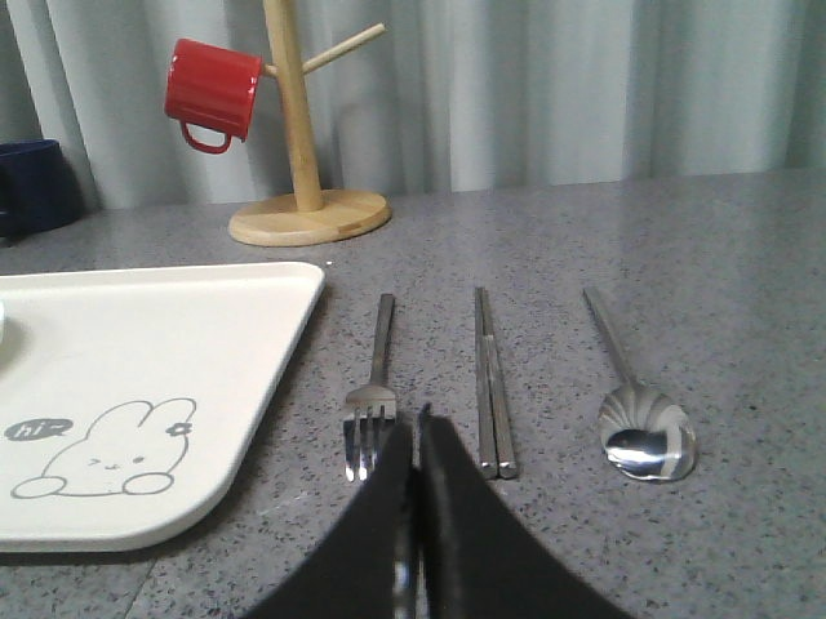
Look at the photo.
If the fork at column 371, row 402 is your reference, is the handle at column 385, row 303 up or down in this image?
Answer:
up
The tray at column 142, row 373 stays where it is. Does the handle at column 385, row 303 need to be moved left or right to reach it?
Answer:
left
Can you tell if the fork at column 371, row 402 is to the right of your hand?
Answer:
No.
